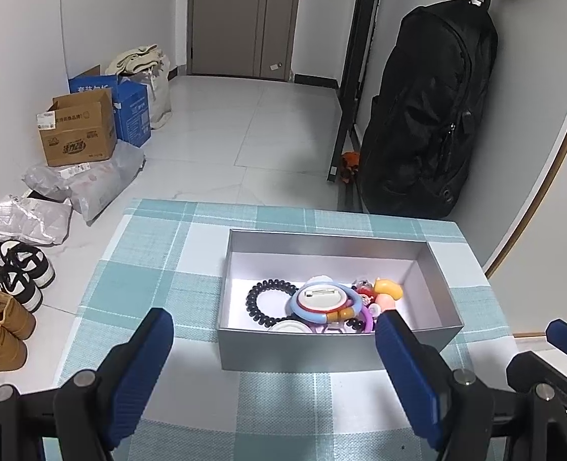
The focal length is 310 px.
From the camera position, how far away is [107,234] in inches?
34.46

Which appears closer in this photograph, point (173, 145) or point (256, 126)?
point (173, 145)

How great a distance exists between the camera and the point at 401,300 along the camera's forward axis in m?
0.290

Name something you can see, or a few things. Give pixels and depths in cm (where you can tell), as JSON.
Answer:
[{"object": "grey open box", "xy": [282, 350], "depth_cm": 20.0}, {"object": "black backpack", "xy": [424, 113], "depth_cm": 43.0}, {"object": "teal checked tablecloth", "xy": [273, 437], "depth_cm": 18.5}, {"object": "round blue-rimmed badge", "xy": [320, 303], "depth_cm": 24.6}, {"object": "black bead bracelet", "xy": [260, 298]}]

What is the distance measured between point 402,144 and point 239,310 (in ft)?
1.300

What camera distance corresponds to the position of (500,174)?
1.345ft

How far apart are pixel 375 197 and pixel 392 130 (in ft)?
0.458

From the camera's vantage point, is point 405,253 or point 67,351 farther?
point 405,253

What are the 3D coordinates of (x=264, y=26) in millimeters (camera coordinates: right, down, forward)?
(-130, -1551, 1998)

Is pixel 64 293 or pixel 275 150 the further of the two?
pixel 275 150

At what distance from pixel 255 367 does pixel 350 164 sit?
1.066 meters

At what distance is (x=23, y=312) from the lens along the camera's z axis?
0.555 meters

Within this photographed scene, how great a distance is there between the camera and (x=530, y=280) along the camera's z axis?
18.15 inches

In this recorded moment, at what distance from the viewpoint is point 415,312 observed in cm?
26.9

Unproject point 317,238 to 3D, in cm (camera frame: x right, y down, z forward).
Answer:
(2.8, 0.7, 26.2)

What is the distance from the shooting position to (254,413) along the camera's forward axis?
0.650 ft

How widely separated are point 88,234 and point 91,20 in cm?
99.8

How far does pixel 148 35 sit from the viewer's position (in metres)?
1.560
